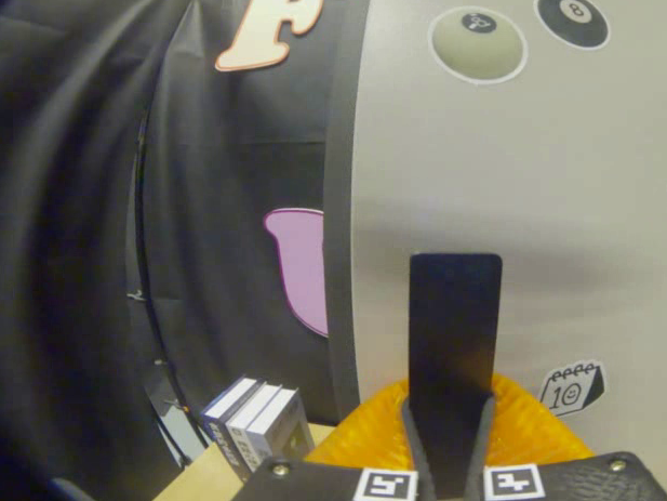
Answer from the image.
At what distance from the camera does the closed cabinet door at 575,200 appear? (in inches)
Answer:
4.8in
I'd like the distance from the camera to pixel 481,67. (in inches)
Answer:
4.7in
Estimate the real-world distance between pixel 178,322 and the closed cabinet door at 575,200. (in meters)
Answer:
0.734m
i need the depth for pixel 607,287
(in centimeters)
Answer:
12.6cm
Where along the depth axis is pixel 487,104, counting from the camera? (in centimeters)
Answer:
12.2cm
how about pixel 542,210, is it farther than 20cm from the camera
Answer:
no
